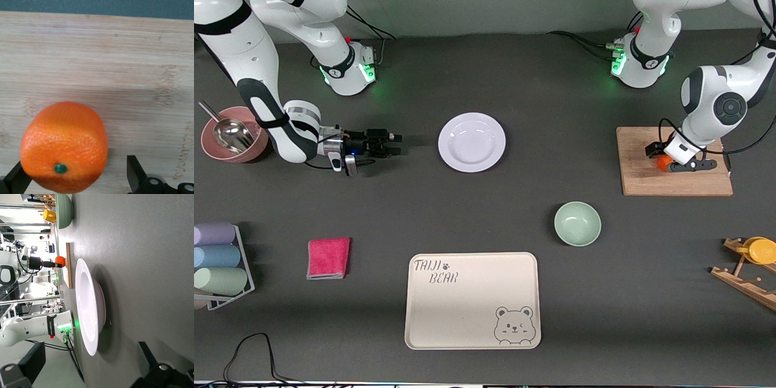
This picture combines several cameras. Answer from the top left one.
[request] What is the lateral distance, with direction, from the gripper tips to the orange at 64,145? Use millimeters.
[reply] left 6mm
